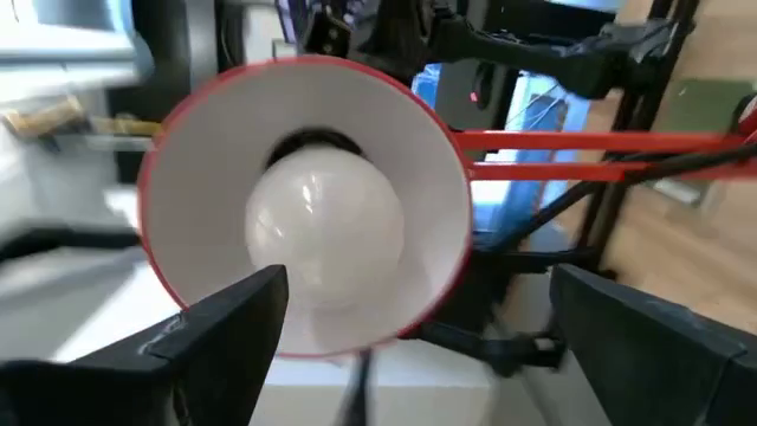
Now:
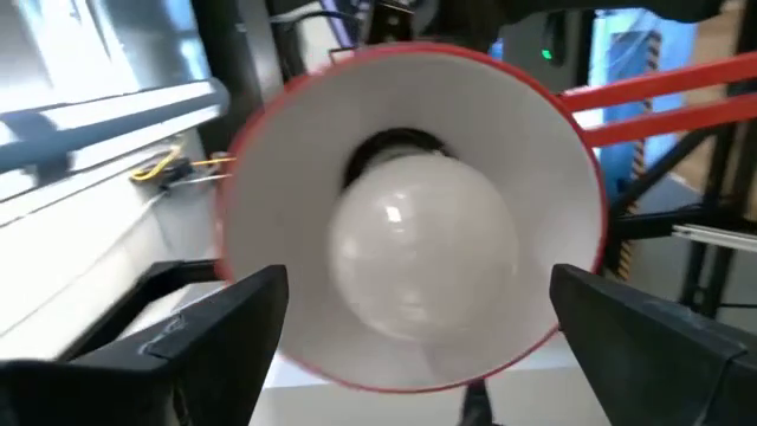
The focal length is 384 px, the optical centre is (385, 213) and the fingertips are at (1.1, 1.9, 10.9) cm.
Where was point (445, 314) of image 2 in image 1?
[338, 286]
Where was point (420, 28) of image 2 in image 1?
[355, 46]
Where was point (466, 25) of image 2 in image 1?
[397, 52]
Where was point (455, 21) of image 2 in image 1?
[388, 47]
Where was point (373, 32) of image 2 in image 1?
[312, 39]
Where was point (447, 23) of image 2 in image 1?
[381, 47]
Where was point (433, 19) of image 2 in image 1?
[368, 41]
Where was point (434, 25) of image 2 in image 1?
[368, 46]
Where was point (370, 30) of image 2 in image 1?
[310, 37]
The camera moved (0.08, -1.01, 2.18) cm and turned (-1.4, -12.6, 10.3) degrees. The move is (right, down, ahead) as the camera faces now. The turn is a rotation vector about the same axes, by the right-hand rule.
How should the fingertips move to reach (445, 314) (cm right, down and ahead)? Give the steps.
Same point in image 1: (338, 286)
Lens distortion: small
Without the rotation = (338, 286) rotated by (1.4, 12.6, -10.3) degrees = (435, 276)
Disparity in y = 276 - 314 = -38 px
Pixels from centre = 276 - 213 = 63 px
Depth = (focal length × move down - pixels from centre × move ahead) / disparity = (384 × (-1.01) - 63 × 2.18) / (-38) = (-387.84 - 137.34) / (-38) = -525.18 / (-38) = 13.8 cm
Right of the camera = (x - centre x) × depth / focal length = (445 - 385) × 13.8 / 384 = 2.2 cm
Down from the camera = (y - centre y) × depth / focal length = (314 - 213) × 13.8 / 384 = 3.6 cm
From the fingertips = (right, down, depth) - fingertips = (2.2, 3.6, 13.8) - (1.1, 1.9, 10.9) = (1.1, 1.7, 2.9) cm
Between the fingers? no
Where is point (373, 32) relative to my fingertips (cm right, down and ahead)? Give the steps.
Same point in image 1: (312, 39)
Lens distortion: small
Without the rotation = (312, 39) rotated by (1.4, 12.6, -10.3) degrees = (366, 40)
Disparity in y = 40 - 32 = 8 px, too small to triangulate
Depth by eye ≈ 30.4 cm
Right of the camera = (x - centre x) × depth / focal length = (373 - 385) × 30.4 / 384 = -0.9 cm
Down from the camera = (y - centre y) × depth / focal length = (32 - 213) × 30.4 / 384 = -14.3 cm
From the fingertips = (right, down, depth) - fingertips = (-0.9, -14.3, 30.4) - (1.1, 1.9, 10.9) = (-2.0, -16.2, 19.5) cm
Between the fingers? no
